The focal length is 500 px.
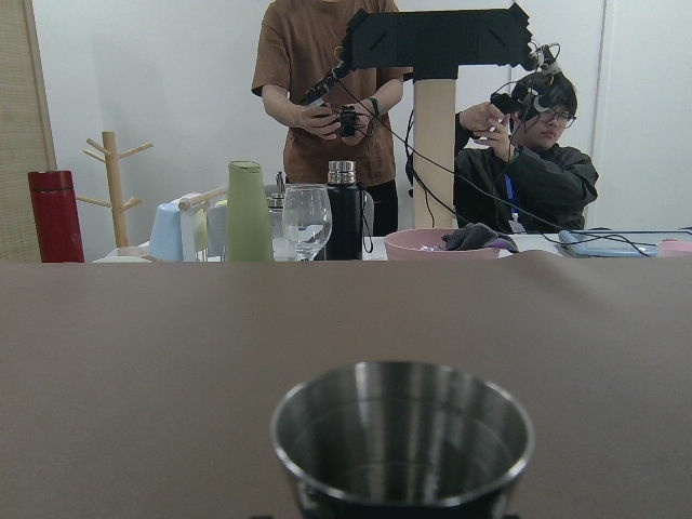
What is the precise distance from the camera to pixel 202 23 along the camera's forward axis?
2.403 metres

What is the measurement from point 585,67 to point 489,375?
2565 millimetres

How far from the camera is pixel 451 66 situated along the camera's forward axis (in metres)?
1.186

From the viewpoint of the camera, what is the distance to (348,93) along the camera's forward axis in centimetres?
162.9

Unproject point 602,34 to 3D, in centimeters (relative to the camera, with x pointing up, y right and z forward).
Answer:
(109.7, 123.0, 240.5)

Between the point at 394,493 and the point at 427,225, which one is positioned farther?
the point at 427,225

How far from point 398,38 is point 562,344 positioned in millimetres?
970

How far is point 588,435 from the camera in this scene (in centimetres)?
28.5

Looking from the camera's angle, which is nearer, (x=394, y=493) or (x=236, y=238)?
(x=394, y=493)

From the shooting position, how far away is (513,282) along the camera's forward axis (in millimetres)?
571

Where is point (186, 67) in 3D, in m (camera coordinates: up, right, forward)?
(0.952, -0.782, 2.455)

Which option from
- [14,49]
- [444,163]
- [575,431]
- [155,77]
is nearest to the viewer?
[575,431]

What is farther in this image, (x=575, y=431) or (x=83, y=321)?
(x=83, y=321)

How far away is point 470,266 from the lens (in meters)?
0.642

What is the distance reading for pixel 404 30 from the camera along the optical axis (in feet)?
3.833

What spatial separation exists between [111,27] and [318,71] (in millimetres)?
1370

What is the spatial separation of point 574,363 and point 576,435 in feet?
0.322

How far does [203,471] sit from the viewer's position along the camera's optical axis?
0.261m

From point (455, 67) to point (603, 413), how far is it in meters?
1.045

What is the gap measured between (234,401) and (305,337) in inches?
4.40

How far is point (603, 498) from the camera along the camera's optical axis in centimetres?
23.5

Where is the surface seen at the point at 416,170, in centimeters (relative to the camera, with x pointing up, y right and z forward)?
(22.9, 17.4, 124.9)

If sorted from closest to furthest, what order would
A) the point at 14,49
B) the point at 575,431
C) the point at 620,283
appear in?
the point at 575,431 → the point at 620,283 → the point at 14,49
